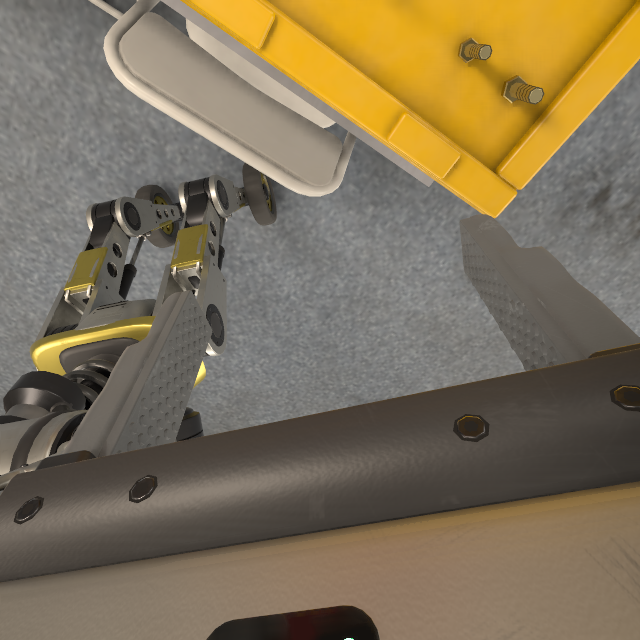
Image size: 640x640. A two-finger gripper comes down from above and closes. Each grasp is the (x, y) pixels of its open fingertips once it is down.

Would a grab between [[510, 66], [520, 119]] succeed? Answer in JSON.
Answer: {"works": true}

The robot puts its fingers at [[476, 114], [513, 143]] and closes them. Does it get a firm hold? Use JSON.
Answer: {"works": false, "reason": "misses"}

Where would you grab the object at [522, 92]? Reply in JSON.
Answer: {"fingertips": [[508, 112], [528, 68]]}

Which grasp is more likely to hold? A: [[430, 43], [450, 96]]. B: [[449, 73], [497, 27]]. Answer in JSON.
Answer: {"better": "B", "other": "misses"}

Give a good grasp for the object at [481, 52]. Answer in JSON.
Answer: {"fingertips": [[462, 65], [481, 34]]}

